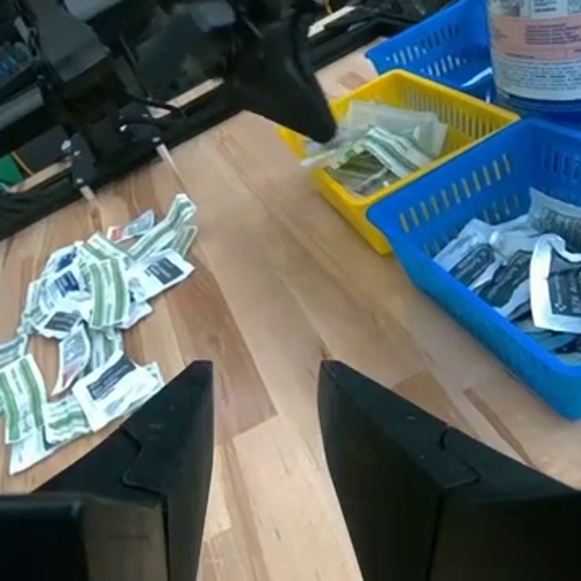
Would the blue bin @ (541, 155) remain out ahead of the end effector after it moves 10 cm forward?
yes
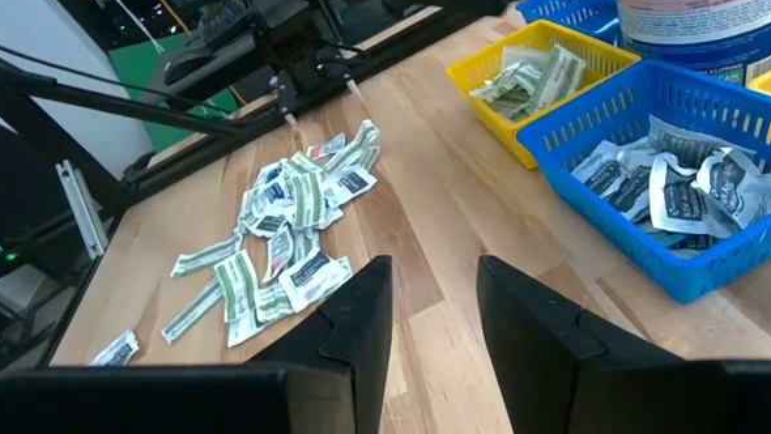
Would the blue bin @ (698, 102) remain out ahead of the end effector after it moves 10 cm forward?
yes
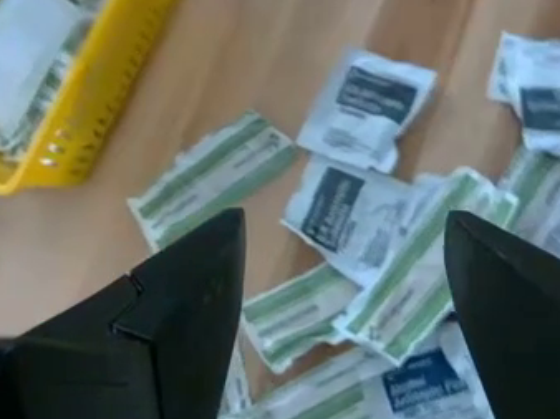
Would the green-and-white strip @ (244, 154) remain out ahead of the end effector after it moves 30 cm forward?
no
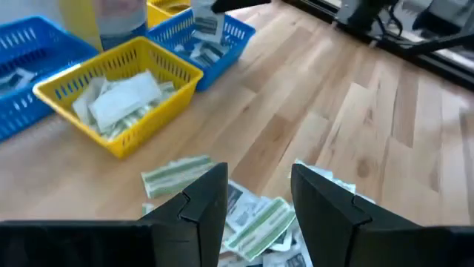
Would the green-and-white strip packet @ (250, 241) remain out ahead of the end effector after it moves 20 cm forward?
no
